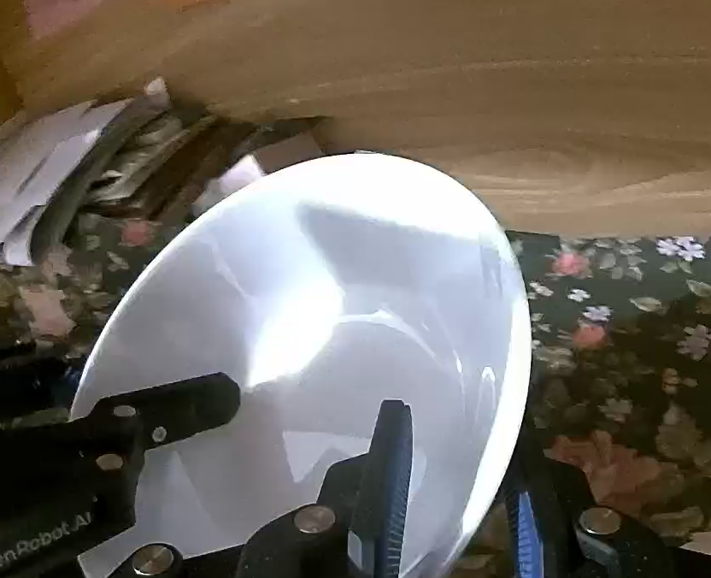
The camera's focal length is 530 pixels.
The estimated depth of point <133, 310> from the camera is 18 cm.
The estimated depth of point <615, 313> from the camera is 28 cm.
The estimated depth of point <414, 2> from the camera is 27 cm.
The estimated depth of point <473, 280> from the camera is 14 cm.
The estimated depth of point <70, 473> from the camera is 11 cm.
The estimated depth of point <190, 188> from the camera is 32 cm.
